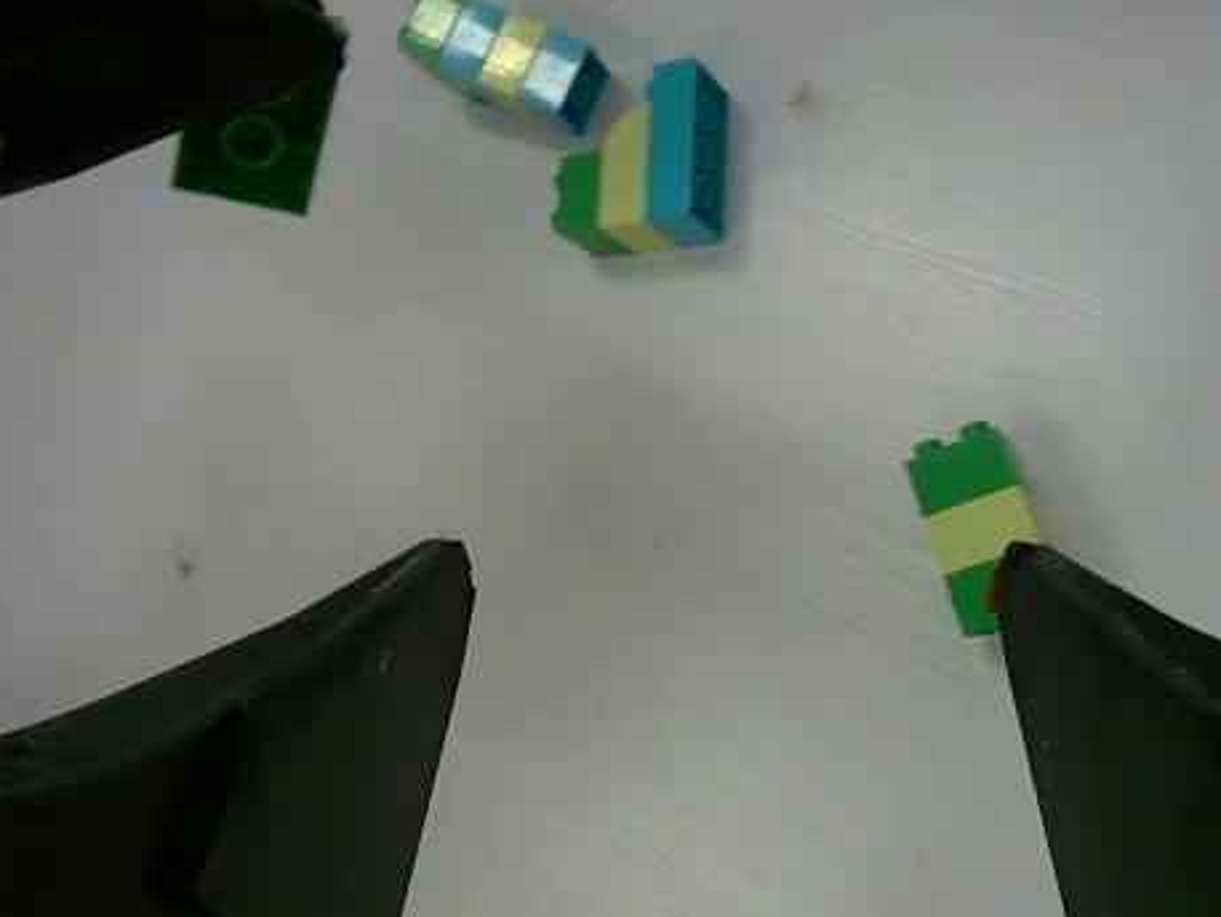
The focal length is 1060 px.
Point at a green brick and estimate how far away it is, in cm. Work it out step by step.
Pixel: (955, 473)
Edge pixels: (913, 482), (1009, 449)
Size in pixels = sqrt((1009 - 913)^2 + (482 - 449)^2) = 102 px
Physical size ≈ 3.1 cm
Distance from the camera = focal length * physical size / size in pixels = 1060 * 3.1 / 102 = 32.2 cm
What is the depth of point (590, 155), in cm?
40.0
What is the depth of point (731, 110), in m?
0.42
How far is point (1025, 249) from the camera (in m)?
0.36
